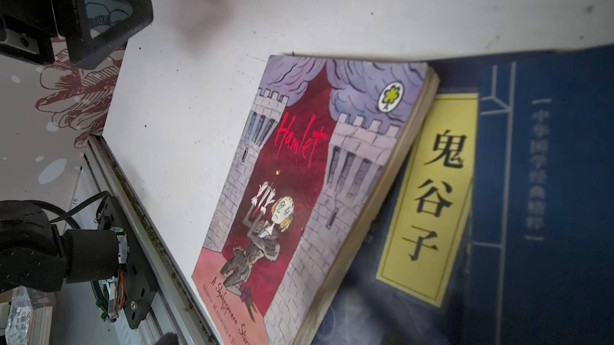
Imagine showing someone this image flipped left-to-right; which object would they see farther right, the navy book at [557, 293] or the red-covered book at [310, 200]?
the red-covered book

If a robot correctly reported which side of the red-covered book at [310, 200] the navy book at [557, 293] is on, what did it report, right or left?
right

